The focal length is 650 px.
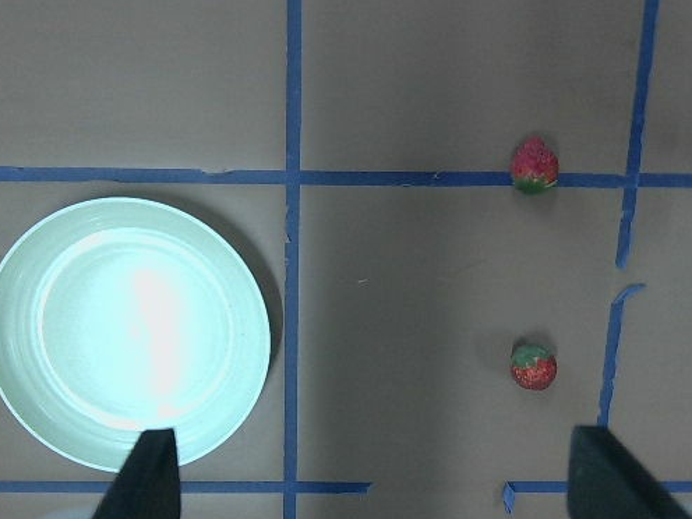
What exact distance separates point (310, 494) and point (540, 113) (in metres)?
0.330

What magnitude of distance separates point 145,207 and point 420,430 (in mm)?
261

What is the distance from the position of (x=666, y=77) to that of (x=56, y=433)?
500 millimetres

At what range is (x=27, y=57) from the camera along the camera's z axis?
0.436 metres

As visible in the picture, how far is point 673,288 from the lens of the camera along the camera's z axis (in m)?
0.487

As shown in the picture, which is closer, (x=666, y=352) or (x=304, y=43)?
(x=304, y=43)

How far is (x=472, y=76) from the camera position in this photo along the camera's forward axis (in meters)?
0.453

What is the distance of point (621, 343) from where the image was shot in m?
0.492

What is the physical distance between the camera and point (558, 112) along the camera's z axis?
0.461m

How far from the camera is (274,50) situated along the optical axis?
0.444m

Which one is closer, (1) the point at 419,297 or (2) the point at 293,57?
(2) the point at 293,57

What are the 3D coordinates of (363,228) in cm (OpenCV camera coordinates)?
(1.2, -2.2, 46.7)

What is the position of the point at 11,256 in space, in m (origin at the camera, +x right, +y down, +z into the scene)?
(-0.228, -0.002, 0.438)

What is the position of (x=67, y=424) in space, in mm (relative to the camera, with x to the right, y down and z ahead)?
(-204, 121, 469)

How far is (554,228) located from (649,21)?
150 millimetres

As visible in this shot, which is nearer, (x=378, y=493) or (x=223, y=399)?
(x=223, y=399)

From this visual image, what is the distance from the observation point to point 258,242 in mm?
465

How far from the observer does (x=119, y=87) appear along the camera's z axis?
44.3 centimetres

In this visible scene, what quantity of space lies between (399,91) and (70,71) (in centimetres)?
22.3

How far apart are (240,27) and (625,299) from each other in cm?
33.5

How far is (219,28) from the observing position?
0.440 meters
